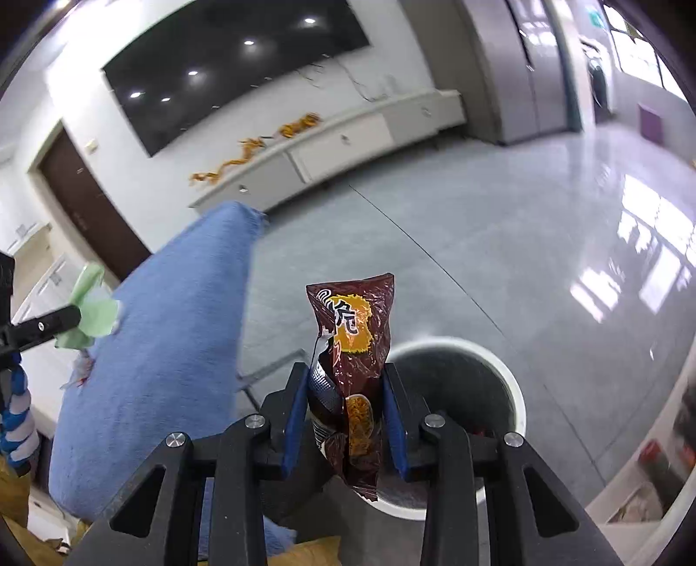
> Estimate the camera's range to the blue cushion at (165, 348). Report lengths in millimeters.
240 millimetres.
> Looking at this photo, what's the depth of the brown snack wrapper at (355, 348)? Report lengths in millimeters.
101 millimetres.
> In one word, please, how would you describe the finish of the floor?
Shiny
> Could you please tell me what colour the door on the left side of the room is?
The door is dark brown.
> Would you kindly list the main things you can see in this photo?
I can see a snack wrapper held by a gripper, a round bin, a soft piece of furniture, a wall-mounted screen, a long low cabinet, a door and another gripper holding something pale green.
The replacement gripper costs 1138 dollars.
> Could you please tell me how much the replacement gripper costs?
1138 dollars
